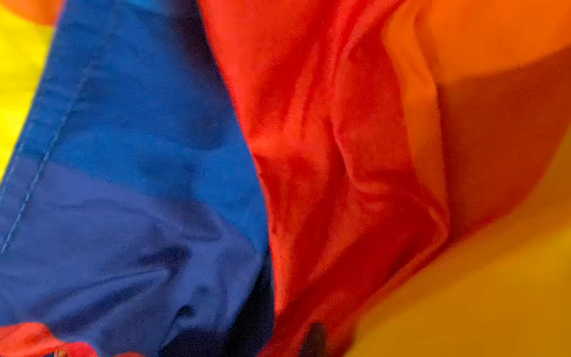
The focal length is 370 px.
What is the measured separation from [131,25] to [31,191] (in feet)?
0.20

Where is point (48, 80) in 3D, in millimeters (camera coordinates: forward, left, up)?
(105, 61, 25)

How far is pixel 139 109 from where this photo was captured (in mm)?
110

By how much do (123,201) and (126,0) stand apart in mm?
59

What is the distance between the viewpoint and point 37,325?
0.16 m

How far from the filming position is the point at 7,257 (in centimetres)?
14.1

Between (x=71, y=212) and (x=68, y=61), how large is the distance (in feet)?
0.16

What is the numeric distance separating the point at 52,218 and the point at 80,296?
0.099 feet

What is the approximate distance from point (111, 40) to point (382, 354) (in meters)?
0.09

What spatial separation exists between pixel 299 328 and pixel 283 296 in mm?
10

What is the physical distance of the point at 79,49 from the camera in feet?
0.32

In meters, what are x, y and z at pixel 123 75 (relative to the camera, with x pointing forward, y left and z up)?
(0.103, 0.042, 0.026)

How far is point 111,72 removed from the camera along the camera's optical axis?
10.2 cm

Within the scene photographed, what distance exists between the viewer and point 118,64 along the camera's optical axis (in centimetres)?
10.1

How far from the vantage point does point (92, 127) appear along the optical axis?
4.40 inches

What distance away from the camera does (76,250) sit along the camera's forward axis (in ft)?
0.45

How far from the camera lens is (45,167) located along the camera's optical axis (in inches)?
4.72

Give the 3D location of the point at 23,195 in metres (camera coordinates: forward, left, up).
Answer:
(0.126, 0.078, -0.004)
